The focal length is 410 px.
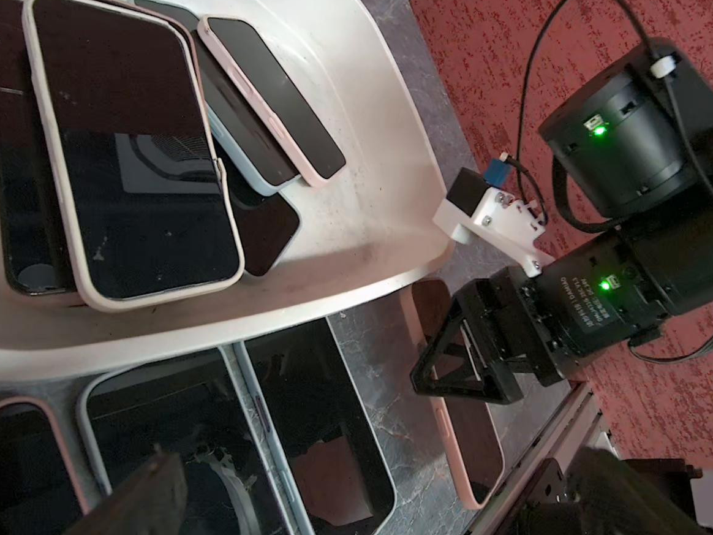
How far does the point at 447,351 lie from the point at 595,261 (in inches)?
4.18

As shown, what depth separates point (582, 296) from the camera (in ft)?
0.753

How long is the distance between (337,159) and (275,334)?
0.169 metres

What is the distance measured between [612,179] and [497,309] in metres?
0.091

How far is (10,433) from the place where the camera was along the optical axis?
7.17 inches

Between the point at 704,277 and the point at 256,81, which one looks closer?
the point at 704,277

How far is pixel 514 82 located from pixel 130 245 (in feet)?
2.111

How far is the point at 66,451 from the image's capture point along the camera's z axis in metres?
0.191

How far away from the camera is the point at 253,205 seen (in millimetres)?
302

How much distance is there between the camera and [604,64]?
56.0 centimetres

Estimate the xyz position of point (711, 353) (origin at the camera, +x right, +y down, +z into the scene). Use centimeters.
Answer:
(46.8, 10.5, 52.3)

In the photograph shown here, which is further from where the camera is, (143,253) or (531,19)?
(531,19)

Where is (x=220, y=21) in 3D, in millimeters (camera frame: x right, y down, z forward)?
(-110, -189, 332)

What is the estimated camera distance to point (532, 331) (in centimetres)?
23.0

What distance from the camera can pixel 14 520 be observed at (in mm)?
175

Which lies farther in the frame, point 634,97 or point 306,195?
point 306,195

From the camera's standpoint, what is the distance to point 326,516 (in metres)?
0.259

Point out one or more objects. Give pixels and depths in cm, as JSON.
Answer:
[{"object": "phones", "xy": [319, 433], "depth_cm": 27.5}]
